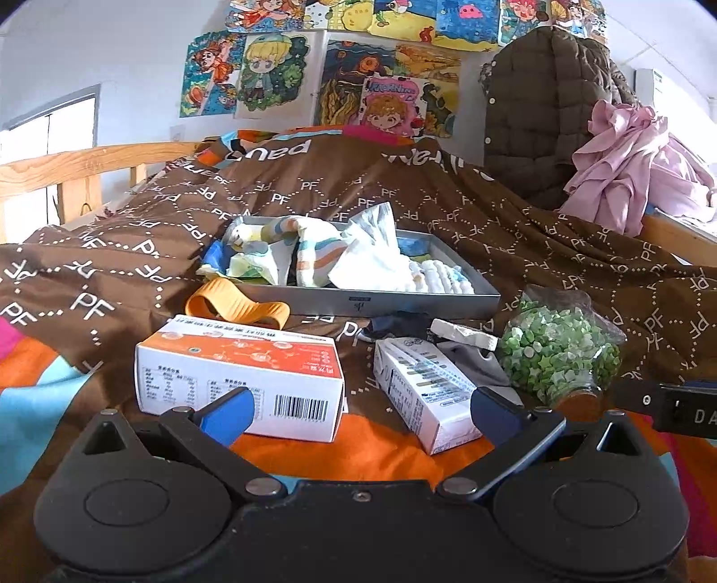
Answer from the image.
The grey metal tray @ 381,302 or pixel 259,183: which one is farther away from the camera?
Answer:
pixel 259,183
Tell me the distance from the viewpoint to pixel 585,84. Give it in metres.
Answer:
0.58
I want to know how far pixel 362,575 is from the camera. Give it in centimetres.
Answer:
4
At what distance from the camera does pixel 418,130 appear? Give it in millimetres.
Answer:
1123
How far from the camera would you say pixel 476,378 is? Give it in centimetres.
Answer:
29
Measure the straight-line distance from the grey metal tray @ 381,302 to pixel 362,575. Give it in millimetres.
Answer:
328
